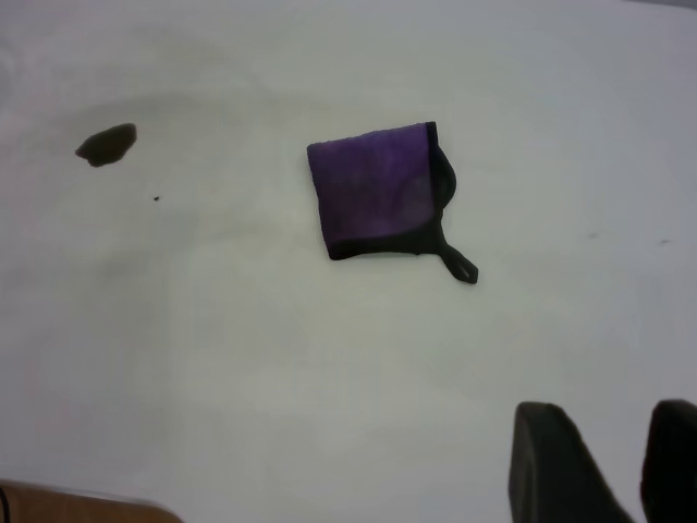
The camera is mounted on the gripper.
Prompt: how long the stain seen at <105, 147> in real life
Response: 5.2 cm

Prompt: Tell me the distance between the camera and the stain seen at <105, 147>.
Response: 59.6 cm

